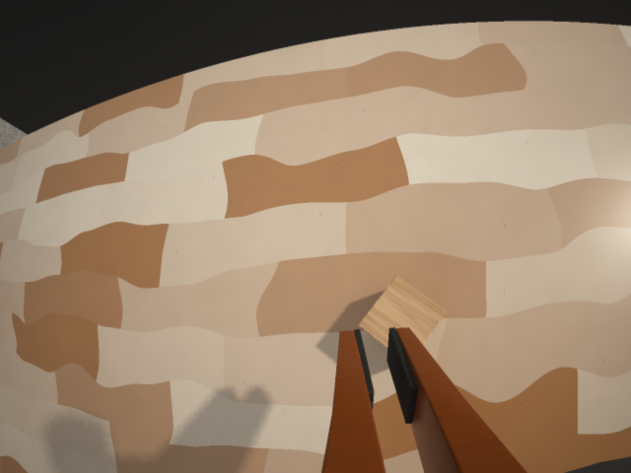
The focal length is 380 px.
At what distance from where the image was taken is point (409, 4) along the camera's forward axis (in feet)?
1.780

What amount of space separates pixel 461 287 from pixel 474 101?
114 millimetres

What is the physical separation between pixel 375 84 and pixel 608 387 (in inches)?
9.00

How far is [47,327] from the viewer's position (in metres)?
0.252

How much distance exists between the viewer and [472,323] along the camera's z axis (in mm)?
180

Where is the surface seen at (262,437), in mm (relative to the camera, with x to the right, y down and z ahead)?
(-29, 111, 190)

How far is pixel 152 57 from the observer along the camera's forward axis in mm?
643

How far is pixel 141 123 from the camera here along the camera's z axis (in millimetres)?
280

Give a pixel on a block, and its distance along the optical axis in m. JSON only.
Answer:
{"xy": [401, 312], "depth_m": 0.164}

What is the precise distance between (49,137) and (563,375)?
0.464 metres

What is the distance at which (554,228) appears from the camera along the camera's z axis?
181 mm

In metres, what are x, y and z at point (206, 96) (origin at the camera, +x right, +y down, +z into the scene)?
(-0.082, -0.106, 0.268)

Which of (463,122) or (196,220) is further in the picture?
(196,220)

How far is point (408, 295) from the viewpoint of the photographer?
165mm

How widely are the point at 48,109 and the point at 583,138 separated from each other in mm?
1024

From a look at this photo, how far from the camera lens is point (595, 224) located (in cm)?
17.4
